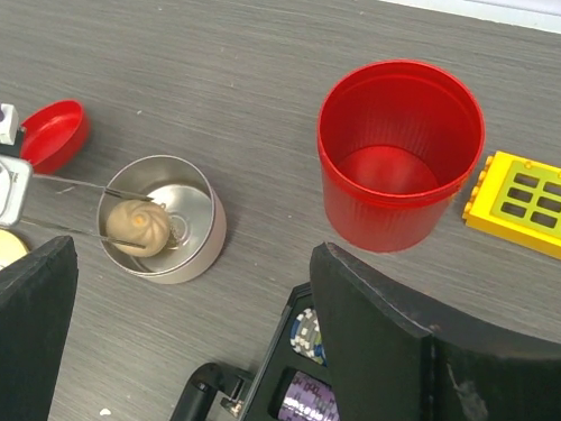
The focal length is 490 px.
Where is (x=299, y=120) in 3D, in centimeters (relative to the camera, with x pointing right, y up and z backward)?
(1.8, 9.5, -51.8)

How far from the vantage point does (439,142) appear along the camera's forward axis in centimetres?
42.5

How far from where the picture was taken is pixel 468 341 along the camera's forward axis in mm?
78

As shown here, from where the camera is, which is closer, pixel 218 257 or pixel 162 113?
pixel 218 257

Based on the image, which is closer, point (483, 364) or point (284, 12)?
point (483, 364)

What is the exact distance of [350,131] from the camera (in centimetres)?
44.1

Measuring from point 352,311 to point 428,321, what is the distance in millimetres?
26

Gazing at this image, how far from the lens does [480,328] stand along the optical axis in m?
0.089

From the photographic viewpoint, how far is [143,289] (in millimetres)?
481

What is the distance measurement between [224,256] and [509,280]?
0.251m

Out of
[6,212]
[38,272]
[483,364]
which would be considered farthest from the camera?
[6,212]

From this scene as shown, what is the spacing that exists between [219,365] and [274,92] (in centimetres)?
28.9

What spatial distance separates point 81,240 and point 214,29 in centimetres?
29.2

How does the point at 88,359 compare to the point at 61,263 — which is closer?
the point at 61,263

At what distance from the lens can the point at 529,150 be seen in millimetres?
483

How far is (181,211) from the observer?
1.629 ft

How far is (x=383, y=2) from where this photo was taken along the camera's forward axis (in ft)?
1.804

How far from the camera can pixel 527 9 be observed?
53.7 cm

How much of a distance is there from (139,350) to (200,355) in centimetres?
6.2

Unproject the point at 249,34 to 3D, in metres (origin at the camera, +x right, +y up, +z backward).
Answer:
(-0.037, 0.205, -0.558)

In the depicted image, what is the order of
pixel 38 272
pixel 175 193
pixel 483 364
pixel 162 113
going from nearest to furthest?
pixel 483 364 → pixel 38 272 → pixel 175 193 → pixel 162 113

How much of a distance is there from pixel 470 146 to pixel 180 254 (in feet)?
0.912

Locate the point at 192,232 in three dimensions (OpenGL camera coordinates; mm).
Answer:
(-91, -23, -490)
